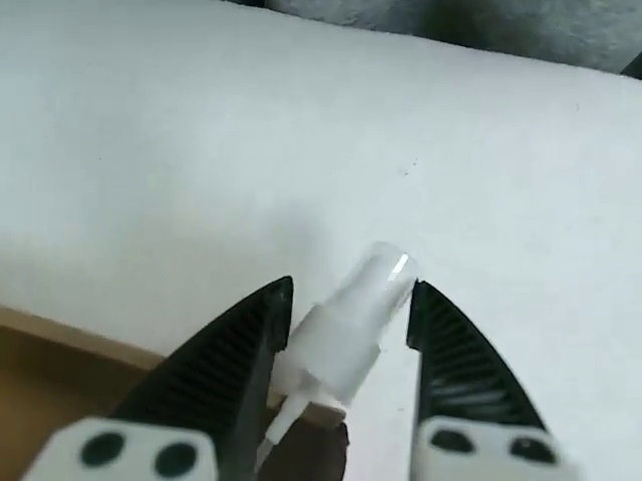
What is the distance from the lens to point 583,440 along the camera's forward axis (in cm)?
16.5

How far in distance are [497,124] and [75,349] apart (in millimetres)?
192

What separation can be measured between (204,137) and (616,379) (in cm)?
19.8

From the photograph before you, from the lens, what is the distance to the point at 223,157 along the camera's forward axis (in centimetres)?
20.5

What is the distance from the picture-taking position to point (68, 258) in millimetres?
187

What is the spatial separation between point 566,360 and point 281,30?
7.87 inches

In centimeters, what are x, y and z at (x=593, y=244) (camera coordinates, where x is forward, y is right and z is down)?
(19.2, 11.1, 0.1)

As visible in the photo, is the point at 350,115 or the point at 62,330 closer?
the point at 62,330

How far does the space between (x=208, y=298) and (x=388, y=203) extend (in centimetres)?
8.6

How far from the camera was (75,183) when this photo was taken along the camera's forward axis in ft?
0.655

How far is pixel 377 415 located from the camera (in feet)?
0.548

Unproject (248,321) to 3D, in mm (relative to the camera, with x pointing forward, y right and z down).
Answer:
(112, -20, 20)

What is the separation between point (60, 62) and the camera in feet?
0.732

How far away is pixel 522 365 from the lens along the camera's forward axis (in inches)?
6.85

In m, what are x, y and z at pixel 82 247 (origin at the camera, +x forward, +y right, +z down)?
(0.189, -0.103, 0.003)

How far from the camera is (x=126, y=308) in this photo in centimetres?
17.9

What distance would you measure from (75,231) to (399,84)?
0.161 meters

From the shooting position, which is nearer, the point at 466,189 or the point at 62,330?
the point at 62,330

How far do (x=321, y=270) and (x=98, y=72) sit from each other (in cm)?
14.8

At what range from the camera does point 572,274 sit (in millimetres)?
187
